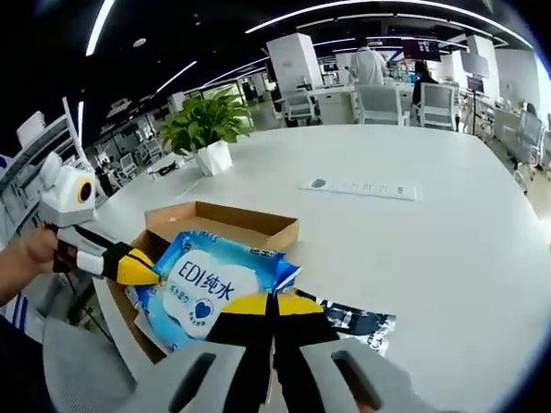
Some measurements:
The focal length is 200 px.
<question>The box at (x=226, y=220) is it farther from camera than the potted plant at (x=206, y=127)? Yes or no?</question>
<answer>no</answer>
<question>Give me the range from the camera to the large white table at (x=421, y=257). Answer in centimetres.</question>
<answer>24.6</answer>
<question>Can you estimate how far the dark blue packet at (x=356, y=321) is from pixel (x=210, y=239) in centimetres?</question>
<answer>20.8</answer>
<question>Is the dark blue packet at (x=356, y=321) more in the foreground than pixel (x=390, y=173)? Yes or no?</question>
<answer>yes</answer>
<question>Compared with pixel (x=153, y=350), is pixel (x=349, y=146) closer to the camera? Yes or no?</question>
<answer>no</answer>
